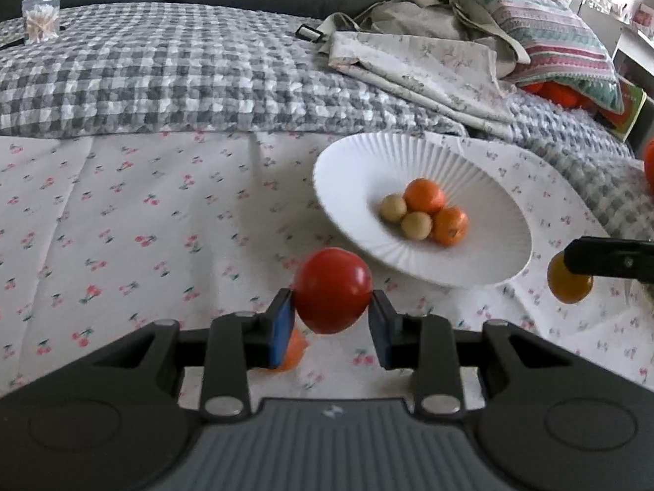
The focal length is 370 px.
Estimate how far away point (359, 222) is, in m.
0.310
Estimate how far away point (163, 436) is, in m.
0.049
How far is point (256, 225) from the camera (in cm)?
30.7
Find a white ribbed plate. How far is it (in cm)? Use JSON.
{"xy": [486, 185], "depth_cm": 37.9}
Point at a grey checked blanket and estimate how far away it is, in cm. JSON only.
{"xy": [164, 76], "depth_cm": 38.4}
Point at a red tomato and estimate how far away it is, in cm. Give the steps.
Position in the image: (333, 297)
Edges: (302, 320), (362, 259)
Size in the image = sqrt((362 - 302)^2 + (320 - 259)^2) = 86 px
Physical size: about 3.3 cm
Depth = focal length * physical size / size in the image = 370 * 3.3 / 86 = 14.2 cm
